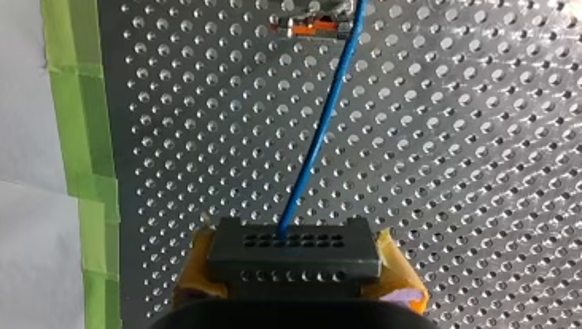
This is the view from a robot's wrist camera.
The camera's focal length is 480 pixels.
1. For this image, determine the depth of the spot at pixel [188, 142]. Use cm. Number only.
41.8
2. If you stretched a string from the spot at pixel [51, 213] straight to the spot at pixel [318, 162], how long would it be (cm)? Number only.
27.1
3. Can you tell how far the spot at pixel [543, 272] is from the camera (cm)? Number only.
41.0
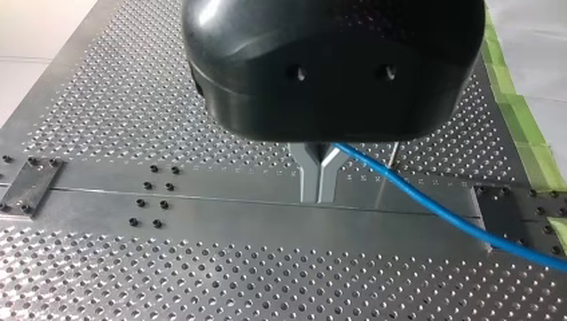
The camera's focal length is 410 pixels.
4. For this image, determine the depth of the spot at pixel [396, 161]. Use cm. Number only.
59.6
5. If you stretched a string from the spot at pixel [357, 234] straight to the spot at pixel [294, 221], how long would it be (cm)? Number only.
8.1
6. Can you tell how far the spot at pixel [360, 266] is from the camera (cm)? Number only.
48.4
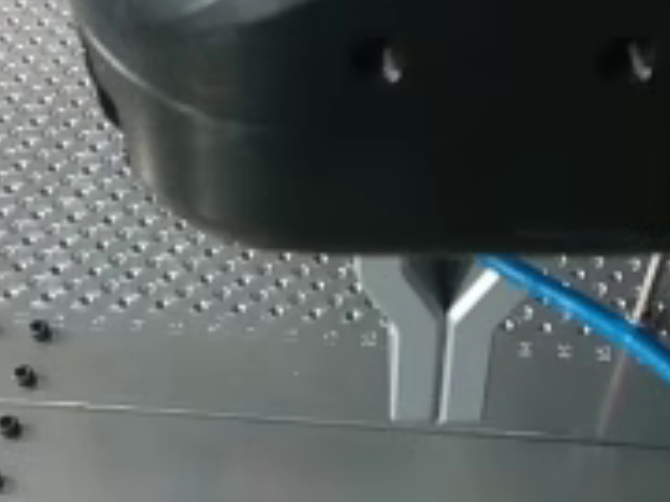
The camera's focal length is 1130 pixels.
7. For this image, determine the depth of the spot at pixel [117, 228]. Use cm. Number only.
63.2
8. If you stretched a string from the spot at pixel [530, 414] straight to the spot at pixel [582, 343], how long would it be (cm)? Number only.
5.5
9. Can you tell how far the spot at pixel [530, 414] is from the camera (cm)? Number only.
54.2
